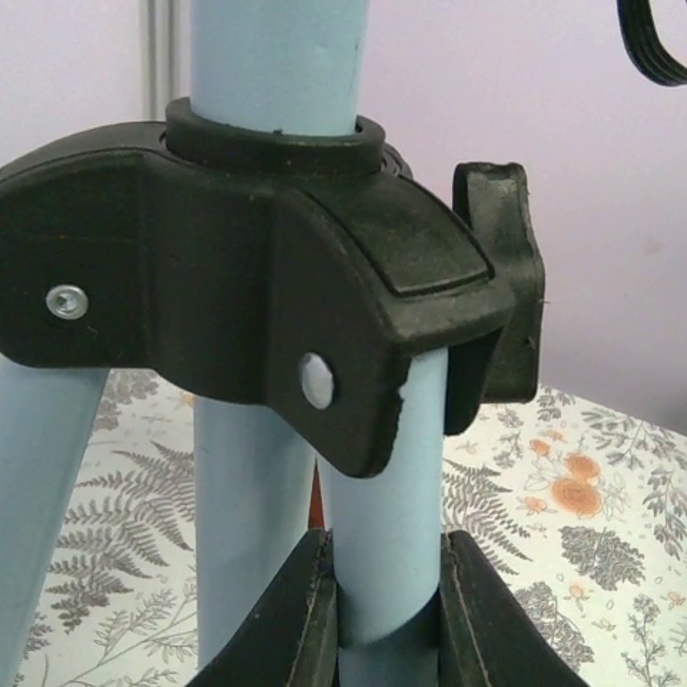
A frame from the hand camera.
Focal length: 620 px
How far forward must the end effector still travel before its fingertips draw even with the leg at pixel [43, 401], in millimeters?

9 millimeters.

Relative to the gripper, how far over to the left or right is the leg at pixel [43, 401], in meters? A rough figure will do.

That's 0.05 meters to the left.

